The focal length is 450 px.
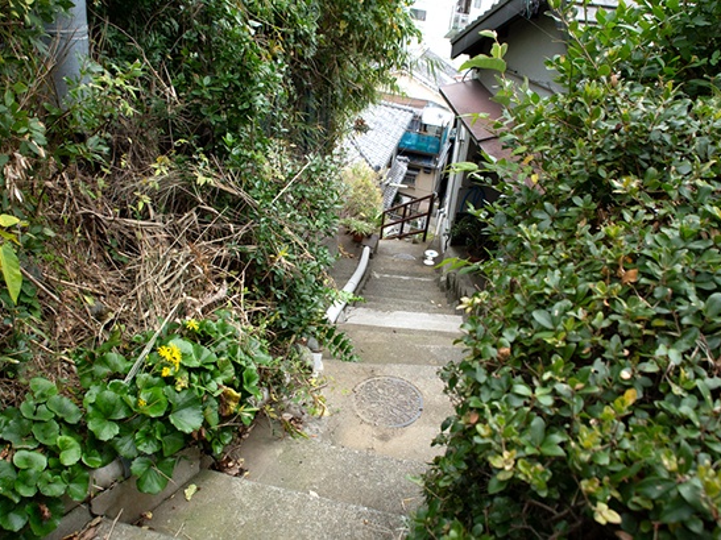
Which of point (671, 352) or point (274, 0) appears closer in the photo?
point (671, 352)

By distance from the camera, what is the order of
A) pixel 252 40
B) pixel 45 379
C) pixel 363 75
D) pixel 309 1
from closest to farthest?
pixel 45 379 < pixel 252 40 < pixel 309 1 < pixel 363 75

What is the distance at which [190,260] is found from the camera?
2.97 metres

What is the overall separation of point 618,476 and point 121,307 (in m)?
2.53

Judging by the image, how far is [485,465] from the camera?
1.37m

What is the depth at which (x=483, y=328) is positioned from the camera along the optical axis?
1431 mm

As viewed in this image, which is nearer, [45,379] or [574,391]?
[574,391]

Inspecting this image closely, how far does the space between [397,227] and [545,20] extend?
14257 millimetres

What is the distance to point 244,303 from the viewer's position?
3.26 m

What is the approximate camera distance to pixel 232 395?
2.34 meters

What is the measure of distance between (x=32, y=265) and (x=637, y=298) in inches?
98.1

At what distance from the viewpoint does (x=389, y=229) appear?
771 inches

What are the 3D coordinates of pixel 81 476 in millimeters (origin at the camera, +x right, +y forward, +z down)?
(-1101, 1783, 813)

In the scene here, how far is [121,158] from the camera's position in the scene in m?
3.07

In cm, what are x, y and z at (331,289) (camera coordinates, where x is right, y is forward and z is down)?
(-26, 407, 17)

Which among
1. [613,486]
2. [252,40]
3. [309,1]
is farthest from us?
[309,1]

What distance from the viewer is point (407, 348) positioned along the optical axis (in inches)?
229

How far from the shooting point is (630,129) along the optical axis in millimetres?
1657

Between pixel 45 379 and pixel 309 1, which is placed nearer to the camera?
pixel 45 379

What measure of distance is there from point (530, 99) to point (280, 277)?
2224mm

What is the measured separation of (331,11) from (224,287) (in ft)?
12.2

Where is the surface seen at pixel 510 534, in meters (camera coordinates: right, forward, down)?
(0.41, 1.21, 0.71)

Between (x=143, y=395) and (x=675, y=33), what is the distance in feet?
9.40
